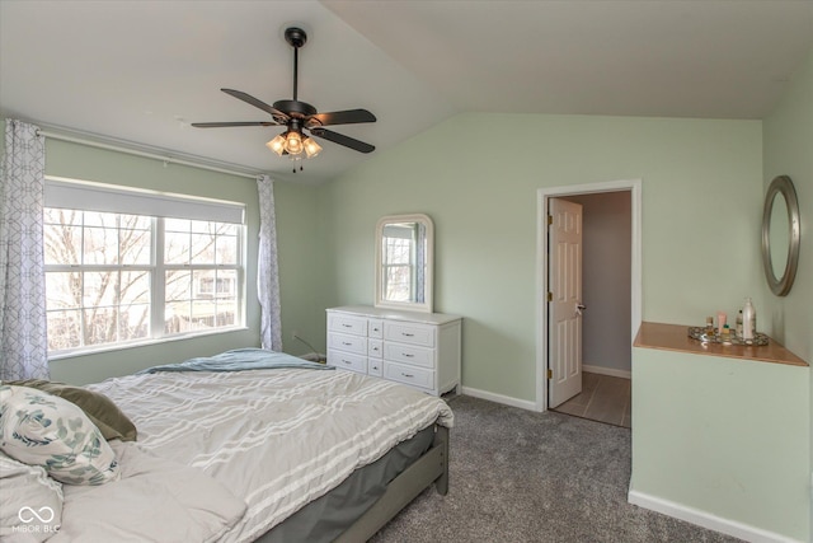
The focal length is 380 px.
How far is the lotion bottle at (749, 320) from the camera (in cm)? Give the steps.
Endpoints: (748, 299), (748, 341)
True span ≈ 23.4 cm
Span in pixels = 341 − 299 = 42 px
Distance from the camera = focal length × true span / span in pixels = 380 × 23.4 / 42 = 211.7 cm
